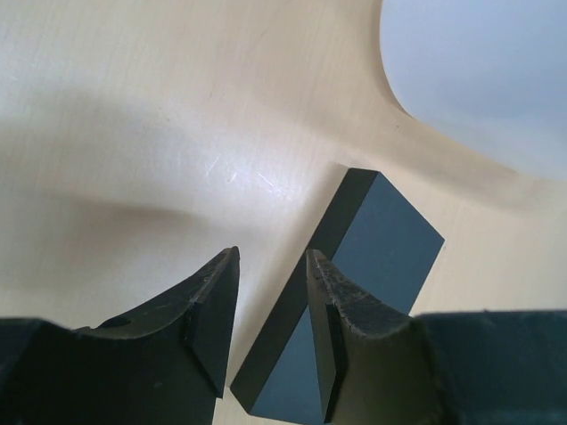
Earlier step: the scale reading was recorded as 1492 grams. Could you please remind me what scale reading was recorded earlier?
1492 grams
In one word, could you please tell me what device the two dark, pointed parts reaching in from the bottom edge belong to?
Gripper
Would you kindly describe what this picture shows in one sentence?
Two dark gripper fingers reach towards a dark rectangular block on a pale surface, with part of a smooth, curved white object at the top right.
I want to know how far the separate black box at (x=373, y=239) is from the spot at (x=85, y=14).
18.5 centimetres
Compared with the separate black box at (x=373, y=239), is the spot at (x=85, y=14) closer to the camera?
yes
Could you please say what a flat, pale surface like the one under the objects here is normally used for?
It is normally used for resting and working on things.
